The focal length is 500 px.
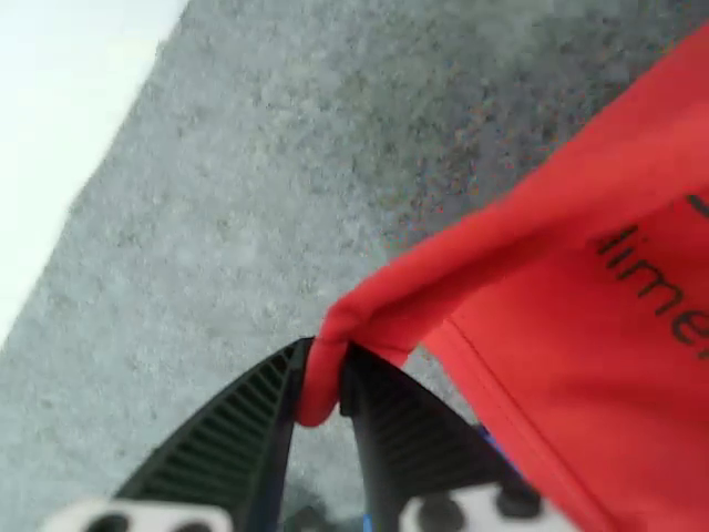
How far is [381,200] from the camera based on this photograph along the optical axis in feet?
0.759

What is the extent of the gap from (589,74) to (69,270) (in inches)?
11.97

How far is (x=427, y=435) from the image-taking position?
0.314 feet

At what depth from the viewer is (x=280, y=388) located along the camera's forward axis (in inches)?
4.40

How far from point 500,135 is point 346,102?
7.4 cm

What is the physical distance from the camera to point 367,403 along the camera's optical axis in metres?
0.110

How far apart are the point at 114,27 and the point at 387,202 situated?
191 millimetres

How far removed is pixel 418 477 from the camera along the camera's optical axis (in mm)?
86

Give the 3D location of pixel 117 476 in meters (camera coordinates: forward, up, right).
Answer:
(0.306, -0.127, -0.143)

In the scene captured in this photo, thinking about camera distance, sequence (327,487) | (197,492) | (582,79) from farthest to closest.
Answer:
1. (327,487)
2. (582,79)
3. (197,492)

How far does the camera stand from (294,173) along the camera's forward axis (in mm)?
249

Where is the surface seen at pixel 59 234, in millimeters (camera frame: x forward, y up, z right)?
(315, 20, -184)

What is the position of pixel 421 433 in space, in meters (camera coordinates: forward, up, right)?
(0.096, -0.032, 0.013)

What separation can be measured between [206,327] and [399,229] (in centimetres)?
12.2

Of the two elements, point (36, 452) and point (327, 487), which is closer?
point (327, 487)

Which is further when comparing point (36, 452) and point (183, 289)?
point (36, 452)

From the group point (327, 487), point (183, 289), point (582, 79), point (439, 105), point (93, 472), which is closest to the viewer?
point (582, 79)

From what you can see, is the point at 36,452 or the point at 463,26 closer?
the point at 463,26

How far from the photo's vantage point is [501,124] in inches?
8.24

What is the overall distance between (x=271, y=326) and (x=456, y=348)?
10.4cm

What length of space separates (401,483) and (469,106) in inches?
6.75

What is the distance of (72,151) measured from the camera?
306mm

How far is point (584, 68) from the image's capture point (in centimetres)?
19.6
